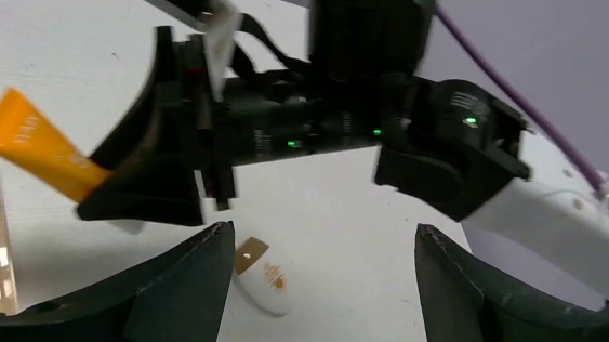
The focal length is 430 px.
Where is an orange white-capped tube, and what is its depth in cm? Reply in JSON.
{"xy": [32, 144], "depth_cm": 23.9}
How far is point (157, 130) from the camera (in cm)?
23.1
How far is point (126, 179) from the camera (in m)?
0.26
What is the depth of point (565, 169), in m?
0.27
